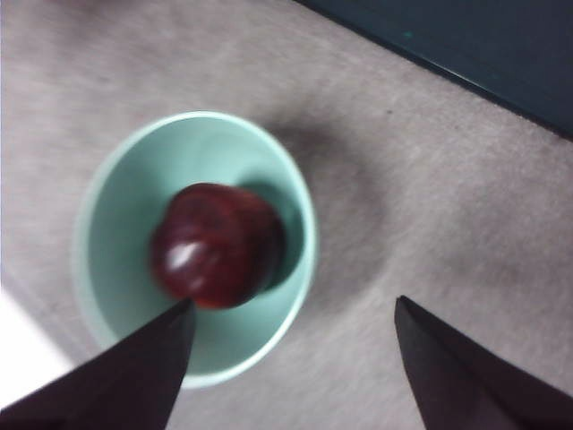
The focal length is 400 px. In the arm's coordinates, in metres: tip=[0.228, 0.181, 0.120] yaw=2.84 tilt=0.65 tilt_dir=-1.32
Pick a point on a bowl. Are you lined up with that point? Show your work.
Bowl: at (106, 206)
Going straight down, the gripper lands at: (360, 299)
Gap right in the image ≈ -0.121 m
Gap up in the image ≈ 0.047 m
Image right, in the arm's axes = (cos(yaw), sin(yaw)) = (cos(2.84), sin(2.84)) = (-0.955, 0.297)
Image up, in the arm's axes = (-sin(yaw), cos(yaw)) = (-0.297, -0.955)
Move = gap right × image right + gap up × image up = -0.121 × (-0.955, 0.297) + 0.047 × (-0.297, -0.955) = (0.102, -0.081) m
New position = tip + move = (0.228, 0.181) + (0.102, -0.081) = (0.330, 0.100) m
Distance to move = √(0.102² + (-0.081)²) = 0.130 m
Lined up (within 0.02 m)? 0.130 ≥ 0.02, so no
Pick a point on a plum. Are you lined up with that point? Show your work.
Plum: at (217, 245)
Going straight down, the gripper lands at: (360, 299)
Gap right in the image ≈ -0.049 m
Gap up in the image ≈ 0.024 m
Image right, in the arm's axes = (cos(yaw), sin(yaw)) = (cos(2.84), sin(2.84)) = (-0.955, 0.297)
Image up, in the arm's axes = (-sin(yaw), cos(yaw)) = (-0.297, -0.955)
Move = gap right × image right + gap up × image up = -0.049 × (-0.955, 0.297) + 0.024 × (-0.297, -0.955) = (0.040, -0.037) m
New position = tip + move = (0.228, 0.181) + (0.040, -0.037) = (0.268, 0.144) m
Distance to move = √(0.040² + (-0.037)²) = 0.054 m
Lined up (within 0.02 m)? 0.054 ≥ 0.02, so no
